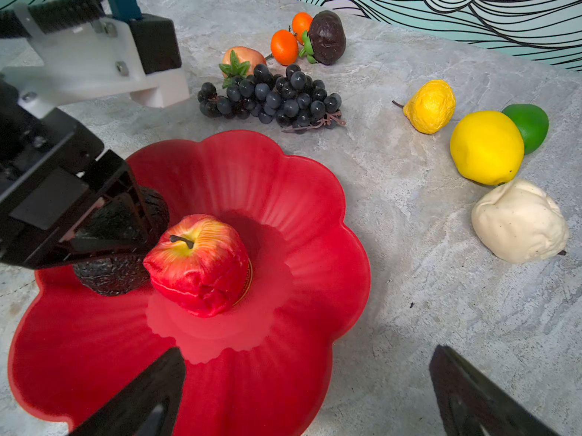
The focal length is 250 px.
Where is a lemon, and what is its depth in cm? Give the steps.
Pixel: (486, 140)
Endpoints: (487, 111), (487, 184)
Apparent span = 184 - 111 = 73 px
Real span ≈ 7.6 cm
Depth = focal length · real span / apparent span = 250 · 7.6 / 73 = 26.0 cm
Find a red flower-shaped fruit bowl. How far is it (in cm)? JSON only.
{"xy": [88, 339], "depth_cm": 18.6}
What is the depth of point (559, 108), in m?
0.366
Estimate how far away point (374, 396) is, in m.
0.196
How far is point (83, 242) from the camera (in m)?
0.146
